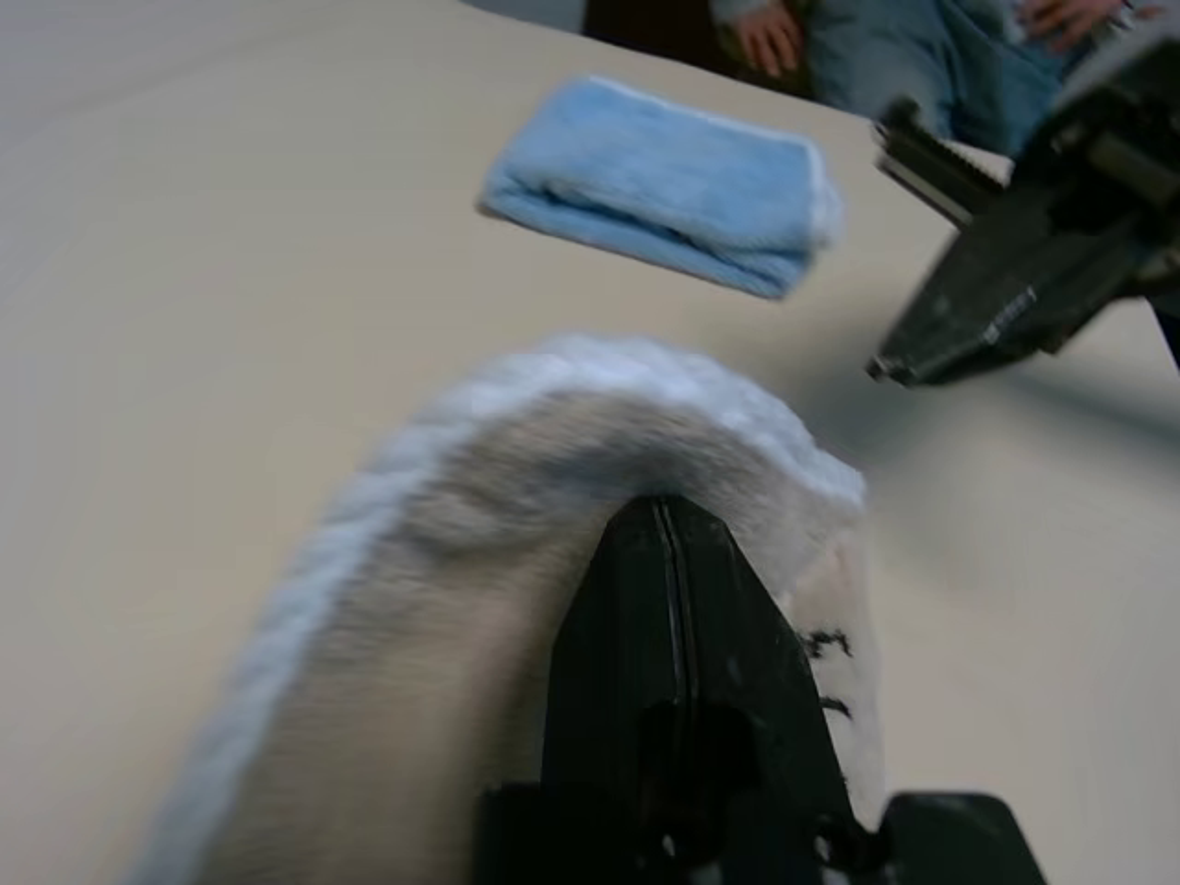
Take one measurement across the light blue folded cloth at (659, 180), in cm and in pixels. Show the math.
True span: about 16.4 cm
Endpoints: (514, 138), (836, 233)
Span in the image = sqrt((836 - 514)^2 + (233 - 138)^2) = 336 px
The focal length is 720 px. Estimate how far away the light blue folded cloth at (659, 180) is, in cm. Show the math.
Distance from the camera = focal length * true span / span in the image = 720 * 16.4 / 336 = 35.1 cm
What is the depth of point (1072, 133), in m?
0.167
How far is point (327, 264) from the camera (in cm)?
29.0
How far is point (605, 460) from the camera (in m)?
0.100
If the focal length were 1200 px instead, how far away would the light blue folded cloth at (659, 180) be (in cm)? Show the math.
Distance from the camera = focal length * true span / span in the image = 1200 * 16.4 / 336 = 58.6 cm
